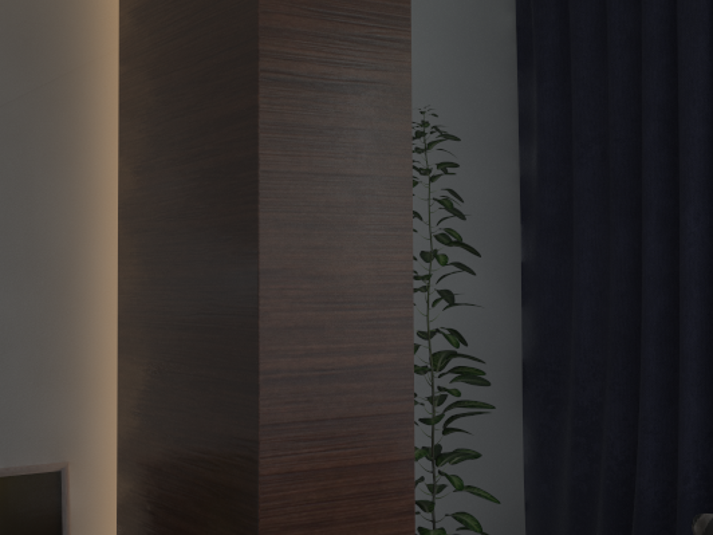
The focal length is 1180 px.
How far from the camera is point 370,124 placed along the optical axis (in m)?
3.15

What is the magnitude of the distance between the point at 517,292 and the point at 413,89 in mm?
916

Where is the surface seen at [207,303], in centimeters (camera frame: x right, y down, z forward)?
(-40, 10, 327)

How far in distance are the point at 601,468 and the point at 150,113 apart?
79.9 inches

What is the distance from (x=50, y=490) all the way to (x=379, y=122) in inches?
65.2

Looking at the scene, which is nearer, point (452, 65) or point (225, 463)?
point (225, 463)

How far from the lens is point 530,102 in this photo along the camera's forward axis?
466 centimetres

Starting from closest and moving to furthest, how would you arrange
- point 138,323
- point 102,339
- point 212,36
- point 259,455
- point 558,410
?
point 259,455
point 212,36
point 138,323
point 102,339
point 558,410

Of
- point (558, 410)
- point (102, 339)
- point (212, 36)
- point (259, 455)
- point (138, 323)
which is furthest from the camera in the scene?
point (558, 410)

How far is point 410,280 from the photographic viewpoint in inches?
126

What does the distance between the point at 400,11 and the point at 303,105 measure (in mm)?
405

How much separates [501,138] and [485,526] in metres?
1.52

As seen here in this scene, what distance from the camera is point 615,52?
13.7 feet

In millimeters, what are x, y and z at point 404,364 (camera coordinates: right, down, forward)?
(130, 258, 3196)

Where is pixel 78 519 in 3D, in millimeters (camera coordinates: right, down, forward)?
(-881, 804, 3949)

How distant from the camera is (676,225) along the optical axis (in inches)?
158

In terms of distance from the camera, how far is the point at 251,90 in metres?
3.03

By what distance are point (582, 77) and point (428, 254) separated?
0.96 m

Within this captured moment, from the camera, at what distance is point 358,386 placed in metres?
3.13

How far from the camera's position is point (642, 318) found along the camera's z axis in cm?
403

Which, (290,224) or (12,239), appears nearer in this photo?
(290,224)

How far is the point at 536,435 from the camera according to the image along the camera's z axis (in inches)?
181

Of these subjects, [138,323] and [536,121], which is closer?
[138,323]
